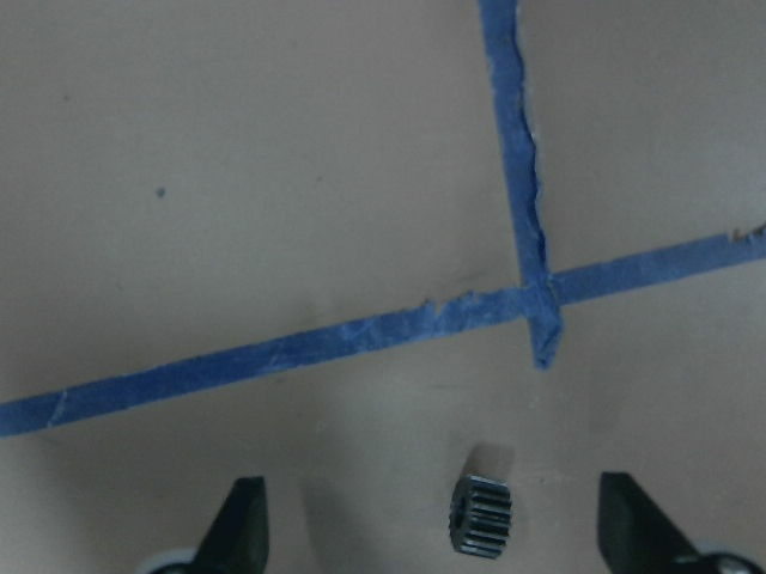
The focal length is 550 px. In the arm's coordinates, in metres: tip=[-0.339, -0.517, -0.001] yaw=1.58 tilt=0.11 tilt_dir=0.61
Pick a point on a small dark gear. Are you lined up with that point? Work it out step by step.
Small dark gear: pixel (481, 516)
Spot straight below the gripper: (425, 472)
Gap right in the image ≈ 0.015 m
Gap up in the image ≈ -0.008 m
Image right, in the arm's axes = (cos(yaw), sin(yaw)) = (cos(1.58), sin(1.58)) = (-0.009, 1.000)
Image up, in the arm's axes = (-sin(yaw), cos(yaw)) = (-1.000, -0.009)
Move = gap right × image right + gap up × image up = 0.015 × (-0.009, 1.000) + (-0.008) × (-1.000, -0.009) = (0.008, 0.015) m
Goal = tip + move = (-0.339, -0.517) + (0.008, 0.015) = (-0.331, -0.502) m
Distance to move = √(0.008² + 0.015²) = 0.017 m
Lined up (within 0.02 m)? 0.017 < 0.02, so yes
